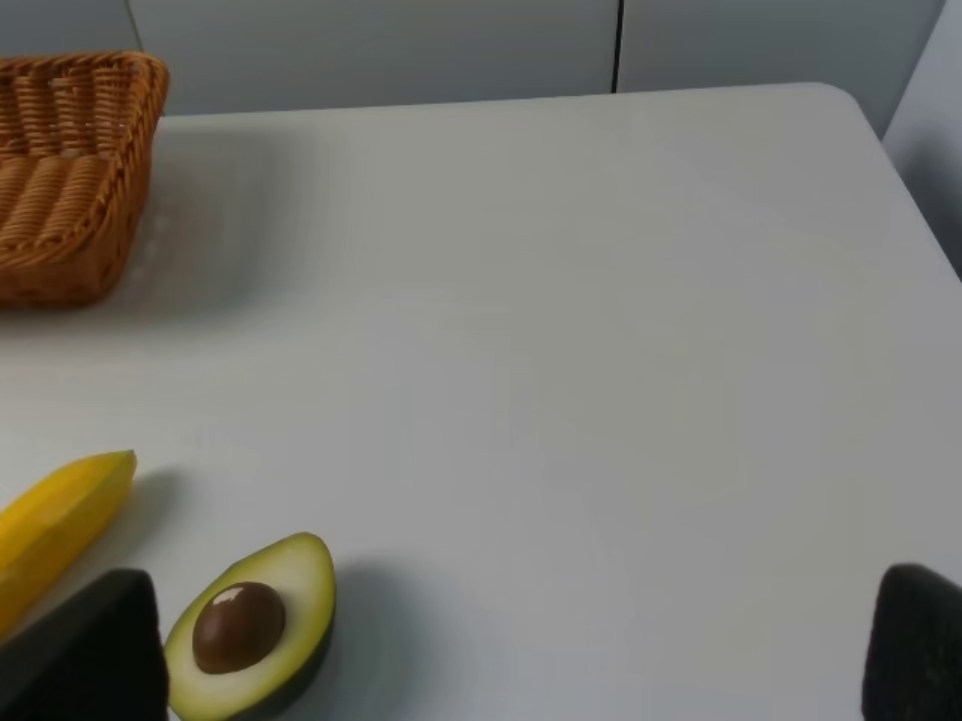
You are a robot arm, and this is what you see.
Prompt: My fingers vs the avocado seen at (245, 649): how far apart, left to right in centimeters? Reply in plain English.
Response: Just about 9.2 centimeters to the left.

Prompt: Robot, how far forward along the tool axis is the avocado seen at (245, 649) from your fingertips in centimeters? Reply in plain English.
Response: Looks like 17.9 centimeters.

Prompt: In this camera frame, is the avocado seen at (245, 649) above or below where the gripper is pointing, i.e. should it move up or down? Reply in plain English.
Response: Go down to aim at the avocado seen at (245, 649).

